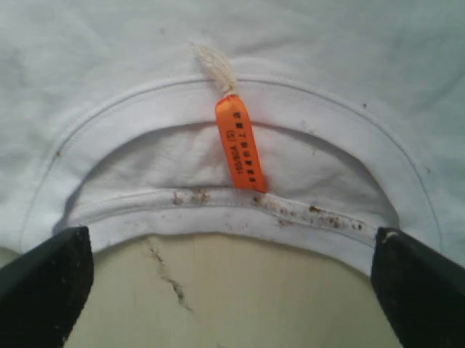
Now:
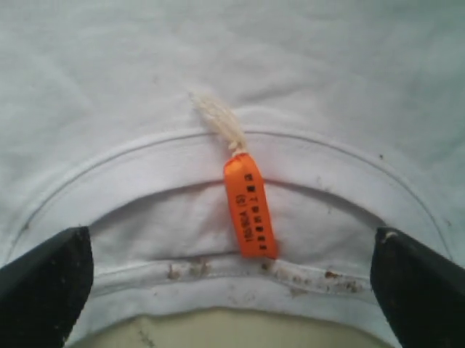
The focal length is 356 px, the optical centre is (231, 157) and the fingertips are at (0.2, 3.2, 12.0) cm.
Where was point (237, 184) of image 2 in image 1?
[227, 121]
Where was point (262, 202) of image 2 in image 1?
[250, 139]
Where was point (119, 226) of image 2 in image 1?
[132, 157]
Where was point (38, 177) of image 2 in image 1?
[67, 112]
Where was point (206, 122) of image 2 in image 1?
[205, 70]
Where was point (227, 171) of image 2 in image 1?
[218, 109]
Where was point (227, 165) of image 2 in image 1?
[218, 104]
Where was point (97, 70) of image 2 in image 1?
[113, 22]
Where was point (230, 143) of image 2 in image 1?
[223, 87]
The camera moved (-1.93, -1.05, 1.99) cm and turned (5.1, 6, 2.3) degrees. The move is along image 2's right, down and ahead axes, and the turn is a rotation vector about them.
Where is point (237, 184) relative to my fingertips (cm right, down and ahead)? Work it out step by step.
In image 1: (227, 121)
Lens distortion: small
Without the rotation = (227, 121) rotated by (-5.1, -6, -2.3) degrees = (189, 154)
Disparity in x = 189 - 237 = -48 px
Pixels from centre = 189 - 231 = -42 px
Depth = (focal length * move right - pixels from centre * move ahead) / disparity = (356 * (-1.93) - (-42) * 1.99) / (-48) = (-687.08 - (-83.58)) / (-48) = -603.5 / (-48) = 12.6 cm
Right of the camera = (x - centre x) * depth / focal length = (237 - 231) * 12.6 / 356 = 0.2 cm
Down from the camera = (y - centre y) * depth / focal length = (184 - 157) * 12.6 / 356 = 1.0 cm
Offset = (right, down, depth) - fingertips = (0.2, 1.0, 12.6) - (0.2, 3.2, 12.0) = (0.0, -2.2, 0.6) cm
Is that point where the fingertips would close? no
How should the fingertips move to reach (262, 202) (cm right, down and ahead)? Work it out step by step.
In image 1: (250, 139)
Lens distortion: small
Without the rotation = (250, 139) rotated by (-5.1, -6, -2.3) degrees = (213, 171)
Disparity in x = 213 - 262 = -49 px
Pixels from centre = 213 - 231 = -18 px
Depth = (focal length * move right - pixels from centre * move ahead) / disparity = (356 * (-1.93) - (-18) * 1.99) / (-49) = (-687.08 - (-35.82)) / (-49) = -651.26 / (-49) = 13.3 cm
Right of the camera = (x - centre x) * depth / focal length = (262 - 231) * 13.3 / 356 = 1.2 cm
Down from the camera = (y - centre y) * depth / focal length = (202 - 157) * 13.3 / 356 = 1.7 cm
Offset = (right, down, depth) - fingertips = (1.2, 1.7, 13.3) - (0.2, 3.2, 12.0) = (1.0, -1.5, 1.3) cm
Is that point where the fingertips would close? no
